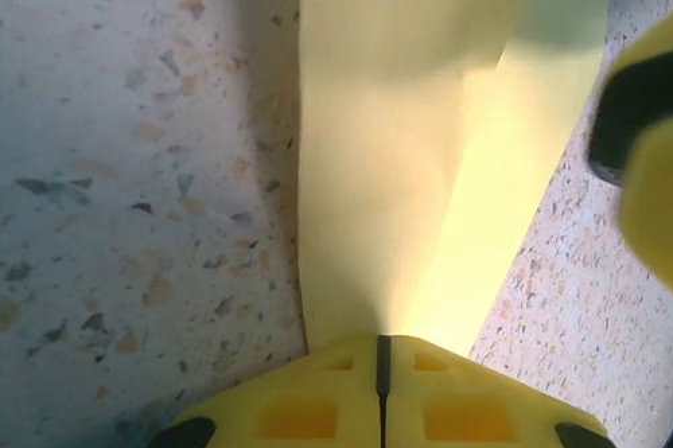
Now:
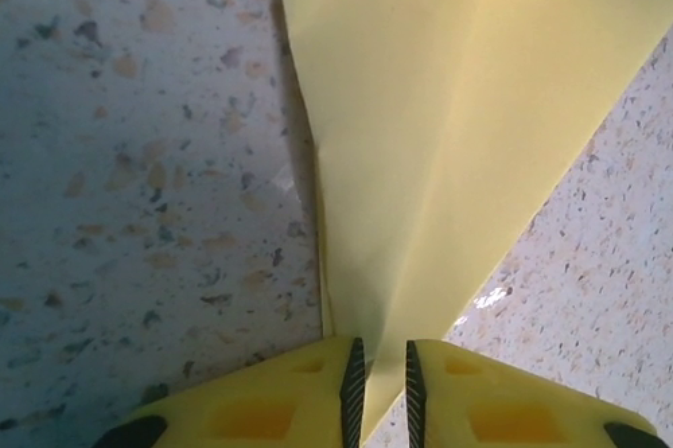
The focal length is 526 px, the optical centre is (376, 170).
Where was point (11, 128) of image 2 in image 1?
[11, 436]
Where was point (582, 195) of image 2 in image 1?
[522, 330]
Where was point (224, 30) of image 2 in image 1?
[216, 287]
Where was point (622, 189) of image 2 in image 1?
[555, 313]
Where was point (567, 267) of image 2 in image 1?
hidden
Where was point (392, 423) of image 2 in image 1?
out of view
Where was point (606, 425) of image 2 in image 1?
on the gripper
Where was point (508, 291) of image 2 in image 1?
hidden
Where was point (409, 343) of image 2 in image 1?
on the gripper
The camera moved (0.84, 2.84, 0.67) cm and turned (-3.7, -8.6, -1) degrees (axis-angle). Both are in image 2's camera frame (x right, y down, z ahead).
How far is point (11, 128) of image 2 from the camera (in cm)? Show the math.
Same point in image 1: (11, 436)
Lens distortion: small
With the camera's turn undone = (11, 436) rotated by (3.7, 8.6, 1) degrees = (122, 370)
Shift in y = 370 - 128 = 242 px
Pixels from centre = 370 - 170 = 200 px
Depth = (focal length × move down - pixels from centre × move ahead) / shift = (526 × 2.84 - 200 × 0.67) / 242 = (1493.84 - 134) / 242 = 1359.84 / 242 = 5.6 cm
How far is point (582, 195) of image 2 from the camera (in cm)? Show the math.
Same point in image 1: (522, 330)
Lens distortion: small
With the camera's turn undone = (522, 330) rotated by (3.7, 8.6, 1) degrees = (605, 304)
Shift in y = 304 - 195 = 109 px
Pixels from centre = 304 - 170 = 134 px
Depth = (focal length × move down - pixels from centre × move ahead) / shift = (526 × 2.84 - 134 × 0.67) / 109 = (1493.84 - 89.78) / 109 = 1404.06 / 109 = 12.9 cm
